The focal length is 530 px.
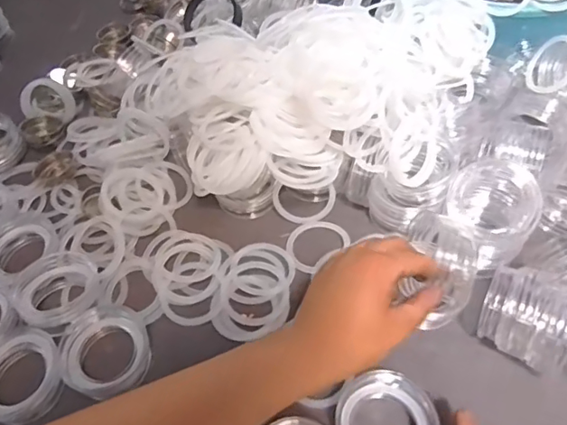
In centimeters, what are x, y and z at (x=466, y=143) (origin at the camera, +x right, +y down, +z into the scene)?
(16.6, -6.4, 48.5)

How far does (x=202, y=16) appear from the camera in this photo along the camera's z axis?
2.068 feet

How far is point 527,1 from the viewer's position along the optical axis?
512 mm

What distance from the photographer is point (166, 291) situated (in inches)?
18.33

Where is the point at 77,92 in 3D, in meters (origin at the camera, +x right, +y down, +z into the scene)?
(-0.245, -0.142, 0.606)

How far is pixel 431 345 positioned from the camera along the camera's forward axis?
1.465 feet

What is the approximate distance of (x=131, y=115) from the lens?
53.9 cm

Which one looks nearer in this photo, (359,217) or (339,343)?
(339,343)

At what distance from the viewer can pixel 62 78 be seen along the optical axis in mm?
603

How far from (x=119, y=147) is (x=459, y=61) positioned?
13.01 inches

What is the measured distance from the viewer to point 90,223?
1.639ft

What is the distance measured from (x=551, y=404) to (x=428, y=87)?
266 mm

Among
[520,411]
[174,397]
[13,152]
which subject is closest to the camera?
[174,397]

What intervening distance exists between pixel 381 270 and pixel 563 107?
303mm

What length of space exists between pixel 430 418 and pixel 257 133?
0.839 feet

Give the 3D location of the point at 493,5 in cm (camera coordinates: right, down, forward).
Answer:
(21.1, -20.8, 52.3)

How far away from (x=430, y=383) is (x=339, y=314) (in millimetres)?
139

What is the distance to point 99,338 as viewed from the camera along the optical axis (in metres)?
0.449

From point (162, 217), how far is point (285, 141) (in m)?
0.149

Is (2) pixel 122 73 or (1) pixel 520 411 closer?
(1) pixel 520 411

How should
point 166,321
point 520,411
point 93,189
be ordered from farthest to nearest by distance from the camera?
point 93,189 → point 166,321 → point 520,411

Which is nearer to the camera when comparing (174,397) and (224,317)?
(174,397)

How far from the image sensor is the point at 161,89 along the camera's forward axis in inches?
20.96
